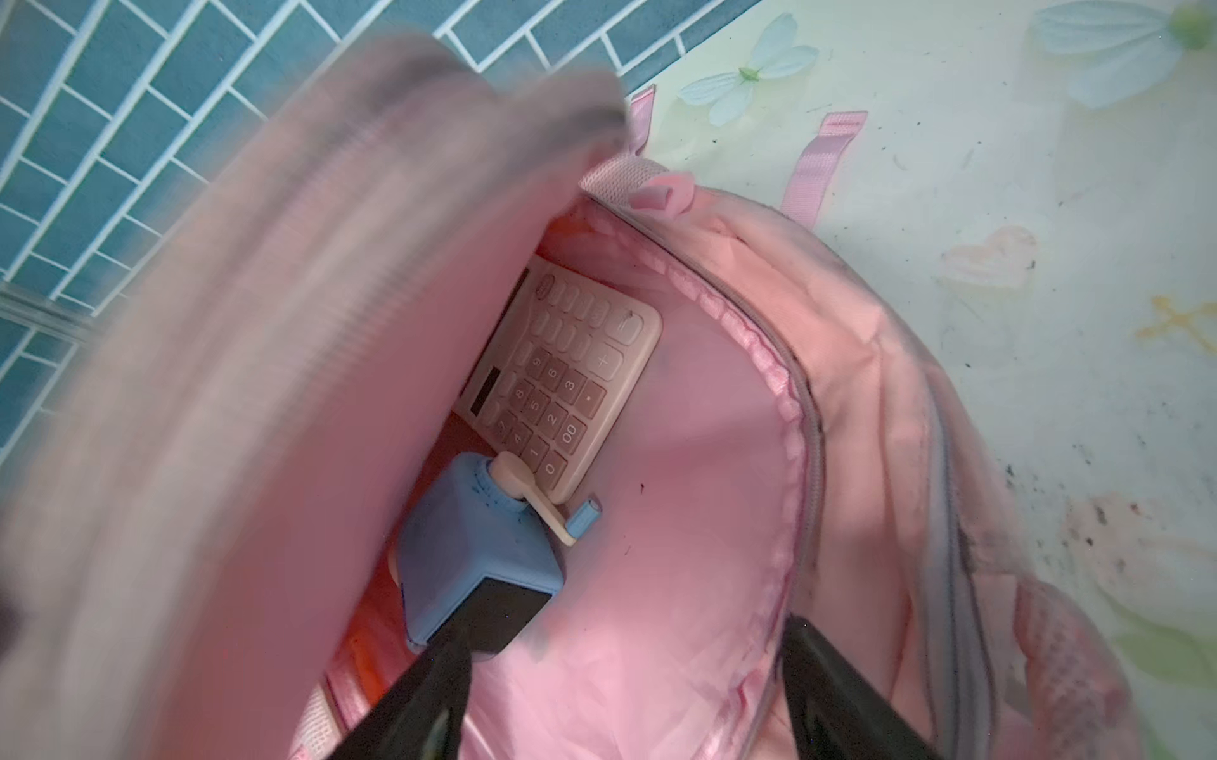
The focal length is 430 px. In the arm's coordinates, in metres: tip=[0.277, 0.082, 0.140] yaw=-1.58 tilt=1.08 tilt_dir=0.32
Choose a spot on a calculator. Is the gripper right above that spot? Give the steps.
Calculator: at (572, 375)
Where the gripper would land: (769, 651)
Offset right in the image ≈ -0.058 m
Offset up in the image ≈ 0.110 m
Image right, in the arm's axes = (cos(yaw), sin(yaw)) = (cos(-1.58), sin(-1.58)) = (-0.009, -1.000)
Image up, in the arm's axes = (-sin(yaw), cos(yaw)) = (1.000, -0.009)
Move = offset right · image right + offset up · image up = -0.058 · (-0.009, -1.000) + 0.110 · (1.000, -0.009) = (0.111, 0.057) m
Target = tip + move = (0.277, 0.082) + (0.111, 0.057) = (0.388, 0.139) m
Length of the move = √(0.111² + 0.057²) = 0.125 m
Lined up (within 0.02 m)? 0.125 ≥ 0.02, so no
